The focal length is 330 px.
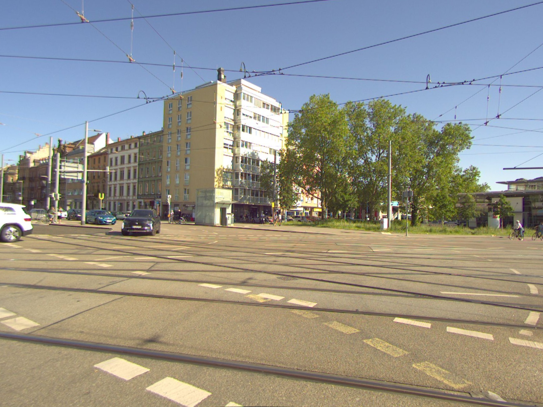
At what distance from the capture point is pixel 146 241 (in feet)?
47.4

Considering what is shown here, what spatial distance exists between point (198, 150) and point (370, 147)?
29038mm

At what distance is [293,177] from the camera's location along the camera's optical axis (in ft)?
201

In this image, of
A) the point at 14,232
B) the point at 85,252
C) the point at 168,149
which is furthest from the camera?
the point at 168,149

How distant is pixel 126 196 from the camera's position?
72.9m

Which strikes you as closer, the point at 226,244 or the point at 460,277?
the point at 460,277

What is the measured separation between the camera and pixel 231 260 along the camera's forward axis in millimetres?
9776

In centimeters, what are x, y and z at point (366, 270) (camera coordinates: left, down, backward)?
(-248, 169, -891)

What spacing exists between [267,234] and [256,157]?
4260cm

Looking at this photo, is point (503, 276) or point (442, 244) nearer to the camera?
point (503, 276)

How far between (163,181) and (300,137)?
28497 mm

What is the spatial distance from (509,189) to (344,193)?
152 ft

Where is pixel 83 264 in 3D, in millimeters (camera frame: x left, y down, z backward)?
(4716, 1477, -8183)

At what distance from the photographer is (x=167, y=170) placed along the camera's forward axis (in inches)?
2494

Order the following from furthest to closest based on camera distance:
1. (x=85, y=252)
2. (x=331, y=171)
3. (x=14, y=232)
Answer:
(x=331, y=171), (x=14, y=232), (x=85, y=252)

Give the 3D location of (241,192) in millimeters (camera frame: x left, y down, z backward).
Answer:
(5357, -1803, -58819)

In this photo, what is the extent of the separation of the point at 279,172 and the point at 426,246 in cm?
4003

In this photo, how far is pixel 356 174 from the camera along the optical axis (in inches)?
2063

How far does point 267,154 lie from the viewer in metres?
64.5

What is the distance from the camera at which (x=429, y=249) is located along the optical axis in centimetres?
1522

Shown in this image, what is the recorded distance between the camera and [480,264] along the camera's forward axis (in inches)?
415

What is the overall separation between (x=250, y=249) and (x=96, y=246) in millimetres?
5775

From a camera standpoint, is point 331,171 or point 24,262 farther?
point 331,171
